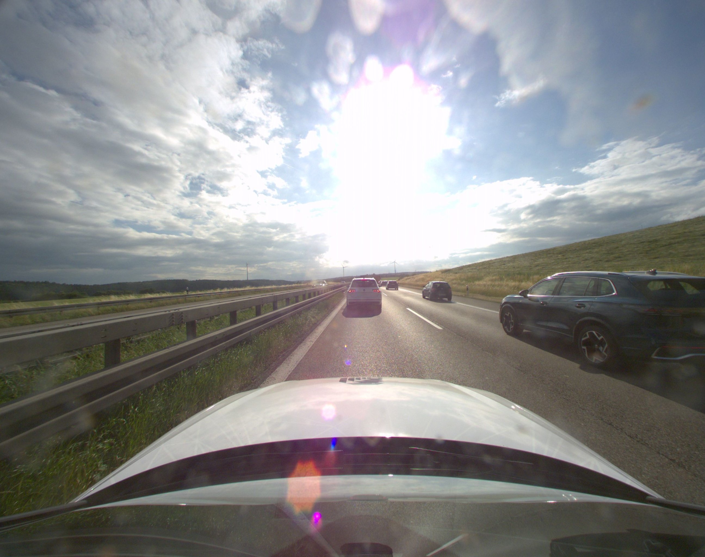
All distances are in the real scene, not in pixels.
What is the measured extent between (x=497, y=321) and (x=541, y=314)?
3896 millimetres

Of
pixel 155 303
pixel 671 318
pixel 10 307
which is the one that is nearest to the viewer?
pixel 671 318

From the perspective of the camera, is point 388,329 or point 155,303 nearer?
point 388,329

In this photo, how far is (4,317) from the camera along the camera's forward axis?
11974 mm

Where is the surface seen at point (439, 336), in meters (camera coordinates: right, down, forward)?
(2.16, 1.54, 6.93)

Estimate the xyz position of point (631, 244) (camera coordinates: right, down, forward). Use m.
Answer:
(51.11, -5.92, 49.13)

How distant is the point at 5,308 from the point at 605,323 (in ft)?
72.3

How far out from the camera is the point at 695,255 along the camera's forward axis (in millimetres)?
28067

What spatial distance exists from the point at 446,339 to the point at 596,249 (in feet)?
226

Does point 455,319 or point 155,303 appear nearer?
point 455,319

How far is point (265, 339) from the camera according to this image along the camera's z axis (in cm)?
537

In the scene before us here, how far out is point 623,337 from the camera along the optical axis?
403cm

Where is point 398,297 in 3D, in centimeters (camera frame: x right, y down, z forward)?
(348, 174, 2227)

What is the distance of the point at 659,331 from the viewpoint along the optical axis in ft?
11.7

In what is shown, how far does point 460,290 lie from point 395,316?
84.5ft

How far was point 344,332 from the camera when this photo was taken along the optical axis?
779 centimetres

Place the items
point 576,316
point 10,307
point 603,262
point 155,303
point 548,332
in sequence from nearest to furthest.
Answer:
1. point 576,316
2. point 548,332
3. point 10,307
4. point 155,303
5. point 603,262

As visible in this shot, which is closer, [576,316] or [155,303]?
[576,316]

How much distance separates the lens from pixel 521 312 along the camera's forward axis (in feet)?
21.7

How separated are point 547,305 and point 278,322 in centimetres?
637

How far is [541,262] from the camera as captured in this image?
2156 inches

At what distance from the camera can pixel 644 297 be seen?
3884mm

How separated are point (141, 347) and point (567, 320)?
7.86 metres
